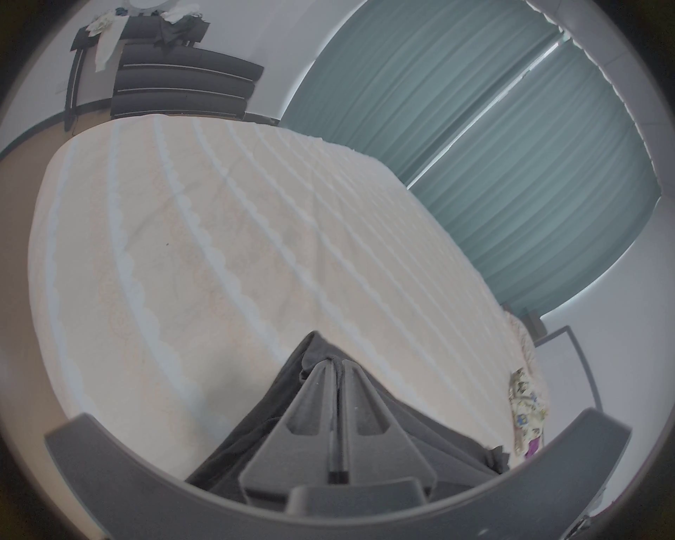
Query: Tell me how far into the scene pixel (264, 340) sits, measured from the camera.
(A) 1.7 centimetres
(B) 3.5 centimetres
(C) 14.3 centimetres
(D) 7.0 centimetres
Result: (C) 14.3 centimetres
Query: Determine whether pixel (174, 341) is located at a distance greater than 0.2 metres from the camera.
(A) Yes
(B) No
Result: (B) No
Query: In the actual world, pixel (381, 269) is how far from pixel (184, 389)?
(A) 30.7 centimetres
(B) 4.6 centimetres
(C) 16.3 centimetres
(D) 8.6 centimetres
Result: (A) 30.7 centimetres
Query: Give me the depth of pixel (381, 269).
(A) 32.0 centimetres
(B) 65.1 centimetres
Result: (A) 32.0 centimetres
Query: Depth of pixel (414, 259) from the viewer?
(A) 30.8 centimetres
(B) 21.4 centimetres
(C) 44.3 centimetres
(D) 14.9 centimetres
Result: (C) 44.3 centimetres
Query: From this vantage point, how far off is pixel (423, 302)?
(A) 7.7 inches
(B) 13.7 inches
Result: (B) 13.7 inches
